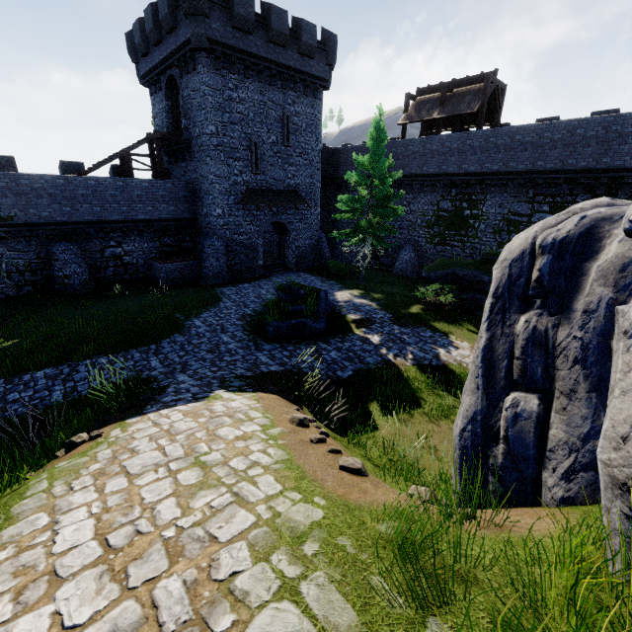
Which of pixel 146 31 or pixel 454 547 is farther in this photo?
pixel 146 31

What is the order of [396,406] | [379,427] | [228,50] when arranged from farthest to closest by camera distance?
[228,50], [396,406], [379,427]

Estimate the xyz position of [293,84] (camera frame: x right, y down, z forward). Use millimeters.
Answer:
(-1594, -16614, 22672)

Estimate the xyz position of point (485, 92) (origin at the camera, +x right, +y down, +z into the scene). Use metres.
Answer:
(11.14, -14.71, 20.78)

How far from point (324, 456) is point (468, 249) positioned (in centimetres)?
2345

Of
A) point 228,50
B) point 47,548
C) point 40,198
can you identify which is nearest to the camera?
point 47,548

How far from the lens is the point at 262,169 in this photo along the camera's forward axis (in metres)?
23.0

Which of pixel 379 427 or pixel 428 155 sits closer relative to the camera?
pixel 379 427

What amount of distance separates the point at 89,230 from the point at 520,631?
24649mm

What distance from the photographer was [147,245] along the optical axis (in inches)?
886

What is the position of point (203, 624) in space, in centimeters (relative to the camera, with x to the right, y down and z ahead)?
(-64, 176, 180)

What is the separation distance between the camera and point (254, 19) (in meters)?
18.9

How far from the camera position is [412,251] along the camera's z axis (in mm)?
26516

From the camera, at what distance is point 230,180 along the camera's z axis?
21.6 metres

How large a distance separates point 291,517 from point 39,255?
23.4 m

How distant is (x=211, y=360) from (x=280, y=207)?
17460 millimetres

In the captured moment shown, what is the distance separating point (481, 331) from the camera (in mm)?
4461

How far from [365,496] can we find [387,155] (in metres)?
27.9

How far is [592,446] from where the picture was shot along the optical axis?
300cm

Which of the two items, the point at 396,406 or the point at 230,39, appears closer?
the point at 396,406

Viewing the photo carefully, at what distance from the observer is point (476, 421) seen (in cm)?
404

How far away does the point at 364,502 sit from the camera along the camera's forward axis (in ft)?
9.56

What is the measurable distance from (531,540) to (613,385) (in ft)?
4.25
